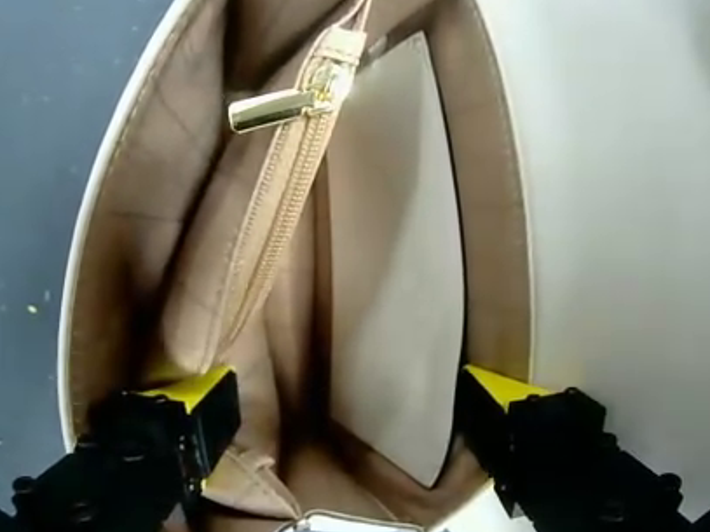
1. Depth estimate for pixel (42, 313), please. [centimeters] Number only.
12.0
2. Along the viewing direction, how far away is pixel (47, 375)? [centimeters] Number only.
12.0
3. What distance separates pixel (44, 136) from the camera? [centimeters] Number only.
11.6
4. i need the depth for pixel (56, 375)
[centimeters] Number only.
12.3
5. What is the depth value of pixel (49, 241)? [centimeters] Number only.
12.2
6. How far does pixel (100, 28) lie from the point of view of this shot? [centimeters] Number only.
12.4
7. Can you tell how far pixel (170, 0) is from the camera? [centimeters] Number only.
14.4
